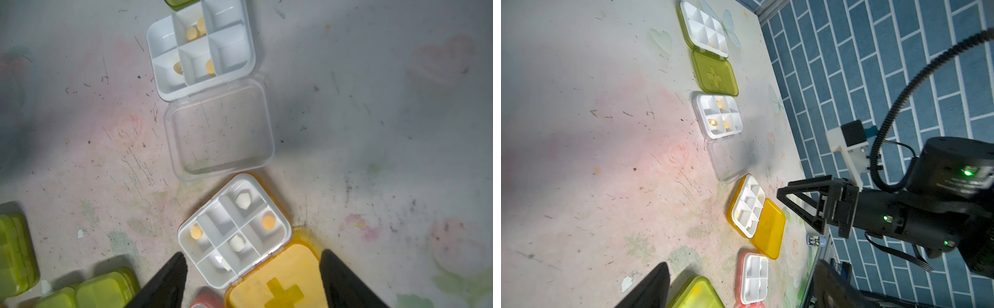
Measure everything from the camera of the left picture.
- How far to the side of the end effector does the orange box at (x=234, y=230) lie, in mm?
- left: 13 millimeters
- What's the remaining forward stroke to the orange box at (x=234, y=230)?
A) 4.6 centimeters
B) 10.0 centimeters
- A)
